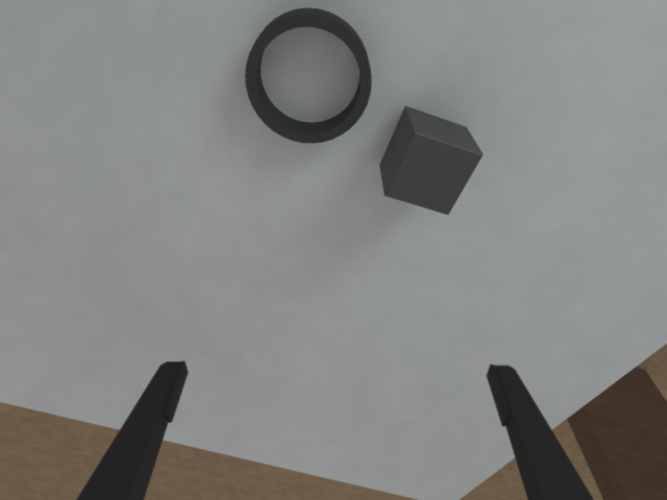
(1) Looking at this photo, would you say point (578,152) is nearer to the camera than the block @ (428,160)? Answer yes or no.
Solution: No.
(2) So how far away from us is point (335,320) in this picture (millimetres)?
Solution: 508 millimetres.
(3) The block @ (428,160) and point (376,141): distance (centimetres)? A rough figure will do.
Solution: 7 centimetres.
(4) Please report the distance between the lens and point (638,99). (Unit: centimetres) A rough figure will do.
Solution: 36 centimetres.
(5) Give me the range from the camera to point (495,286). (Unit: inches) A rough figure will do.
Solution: 19 inches.
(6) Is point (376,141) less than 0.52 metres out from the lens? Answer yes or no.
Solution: Yes.
